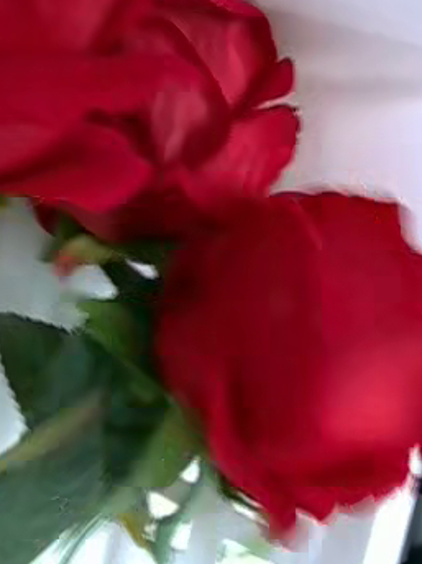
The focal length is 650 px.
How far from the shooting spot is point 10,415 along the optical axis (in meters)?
0.209

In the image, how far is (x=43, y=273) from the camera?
0.685 feet

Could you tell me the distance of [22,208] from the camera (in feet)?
0.658

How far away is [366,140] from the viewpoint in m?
0.184

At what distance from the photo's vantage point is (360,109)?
7.26 inches

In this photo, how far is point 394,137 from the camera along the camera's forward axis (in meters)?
0.179

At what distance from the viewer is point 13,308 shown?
204 mm

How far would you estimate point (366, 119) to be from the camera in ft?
0.598
